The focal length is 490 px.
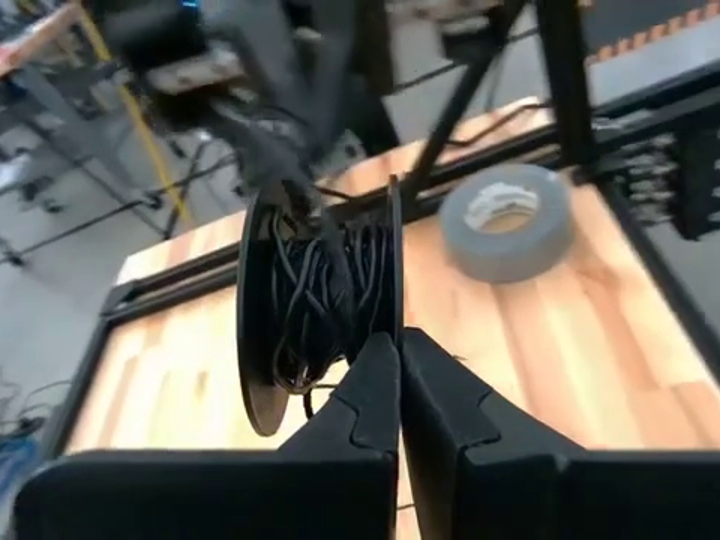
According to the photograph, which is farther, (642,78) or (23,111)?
(23,111)

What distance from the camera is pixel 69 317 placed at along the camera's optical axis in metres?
2.419

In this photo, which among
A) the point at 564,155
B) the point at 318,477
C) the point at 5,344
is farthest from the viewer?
the point at 5,344

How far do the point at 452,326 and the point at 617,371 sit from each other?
0.521ft

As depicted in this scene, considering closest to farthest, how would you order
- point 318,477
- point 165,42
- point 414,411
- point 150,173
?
point 318,477
point 414,411
point 165,42
point 150,173

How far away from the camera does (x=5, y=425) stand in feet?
6.648

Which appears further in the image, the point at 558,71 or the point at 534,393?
the point at 558,71

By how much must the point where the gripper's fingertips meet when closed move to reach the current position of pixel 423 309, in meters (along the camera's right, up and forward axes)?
(0.063, -0.024, 0.433)

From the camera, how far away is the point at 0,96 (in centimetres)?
303.7

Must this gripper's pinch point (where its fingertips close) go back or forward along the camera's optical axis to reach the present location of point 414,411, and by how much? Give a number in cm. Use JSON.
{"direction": "back", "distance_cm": 2.9}

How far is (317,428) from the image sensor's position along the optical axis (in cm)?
6.4

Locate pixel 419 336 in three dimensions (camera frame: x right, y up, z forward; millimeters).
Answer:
(12, -14, 104)

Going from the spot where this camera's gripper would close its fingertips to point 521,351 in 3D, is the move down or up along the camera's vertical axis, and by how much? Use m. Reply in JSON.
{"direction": "down", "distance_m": 0.057}

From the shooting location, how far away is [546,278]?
503 millimetres

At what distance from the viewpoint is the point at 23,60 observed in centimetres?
224.8

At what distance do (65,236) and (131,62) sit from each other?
3.431 metres

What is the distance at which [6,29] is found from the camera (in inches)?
103.97

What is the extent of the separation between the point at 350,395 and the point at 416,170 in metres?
0.542

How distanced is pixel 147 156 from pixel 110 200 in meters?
0.418

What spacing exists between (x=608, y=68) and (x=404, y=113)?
2.951 ft

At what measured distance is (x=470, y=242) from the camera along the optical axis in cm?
51.3

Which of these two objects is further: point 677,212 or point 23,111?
point 23,111

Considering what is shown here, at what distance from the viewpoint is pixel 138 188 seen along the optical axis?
110.66 inches

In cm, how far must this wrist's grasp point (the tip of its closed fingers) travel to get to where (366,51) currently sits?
16.3

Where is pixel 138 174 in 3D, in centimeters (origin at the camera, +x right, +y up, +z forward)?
(-133.7, 57.5, 289.6)

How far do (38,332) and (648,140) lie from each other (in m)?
2.773

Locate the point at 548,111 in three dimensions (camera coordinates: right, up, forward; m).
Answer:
(0.259, 0.218, 0.675)
